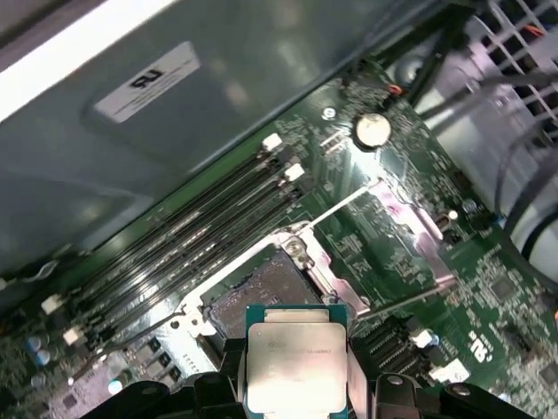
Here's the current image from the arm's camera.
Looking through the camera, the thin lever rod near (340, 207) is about 20.9 cm away.
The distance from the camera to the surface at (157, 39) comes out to 8.3 cm.
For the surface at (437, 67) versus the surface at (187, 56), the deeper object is the surface at (437, 67).
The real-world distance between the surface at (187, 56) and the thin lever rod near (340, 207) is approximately 13.3 cm.
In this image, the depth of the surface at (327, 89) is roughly 21.2 cm.
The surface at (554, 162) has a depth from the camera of 15.2 cm.
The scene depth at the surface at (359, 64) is 20.3 cm.
